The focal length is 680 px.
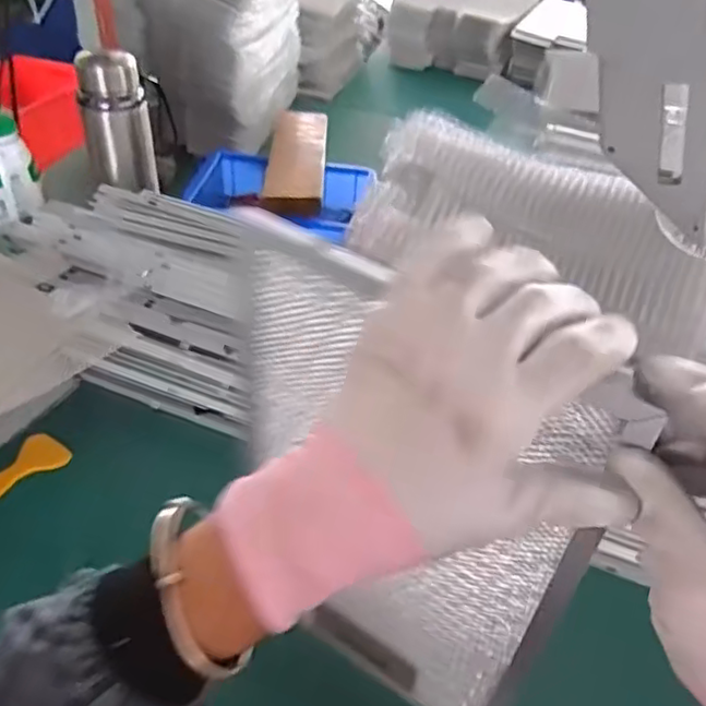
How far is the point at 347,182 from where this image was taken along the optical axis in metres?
1.034

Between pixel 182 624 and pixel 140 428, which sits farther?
pixel 140 428

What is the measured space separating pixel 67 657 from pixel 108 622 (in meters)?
0.017

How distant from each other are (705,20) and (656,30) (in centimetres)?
2.2

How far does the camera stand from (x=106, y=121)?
857 millimetres

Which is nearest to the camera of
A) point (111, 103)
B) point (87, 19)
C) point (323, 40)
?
point (111, 103)

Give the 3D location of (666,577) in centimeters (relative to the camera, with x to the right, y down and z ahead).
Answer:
(10.1, 7.2, 21.5)

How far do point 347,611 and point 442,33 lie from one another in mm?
1628

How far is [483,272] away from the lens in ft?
0.823

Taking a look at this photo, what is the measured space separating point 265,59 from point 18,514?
0.905 m

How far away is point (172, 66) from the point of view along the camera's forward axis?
1.114m

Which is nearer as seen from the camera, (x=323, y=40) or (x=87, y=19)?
(x=87, y=19)

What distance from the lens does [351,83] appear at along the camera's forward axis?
1.663 meters

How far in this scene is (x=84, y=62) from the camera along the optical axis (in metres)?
0.826

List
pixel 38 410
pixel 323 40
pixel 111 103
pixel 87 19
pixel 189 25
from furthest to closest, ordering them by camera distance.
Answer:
pixel 323 40
pixel 189 25
pixel 87 19
pixel 111 103
pixel 38 410

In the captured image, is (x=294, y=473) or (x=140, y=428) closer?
(x=294, y=473)

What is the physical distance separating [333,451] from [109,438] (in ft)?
1.626

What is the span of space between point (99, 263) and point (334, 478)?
615mm

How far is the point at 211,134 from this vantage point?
3.820 ft

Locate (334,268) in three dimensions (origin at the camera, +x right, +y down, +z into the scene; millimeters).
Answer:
(-8, -38, 305)

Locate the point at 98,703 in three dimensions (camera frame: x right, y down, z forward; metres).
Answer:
(-0.090, 0.124, 0.246)

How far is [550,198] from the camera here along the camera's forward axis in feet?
2.315

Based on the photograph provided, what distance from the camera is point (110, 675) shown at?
25.1 cm
